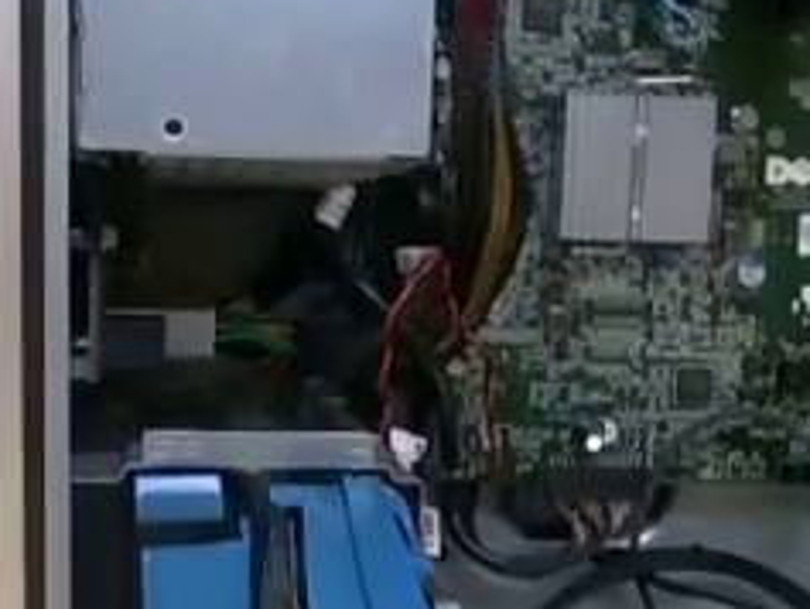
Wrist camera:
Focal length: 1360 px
For my lab report, what is the width of the grey box @ x=637, y=152 (centimeters)? Roughly 4.4 centimetres
depth from camera for the grey box @ x=637, y=152
Measure in centimeters. Roughly 38.0 centimetres
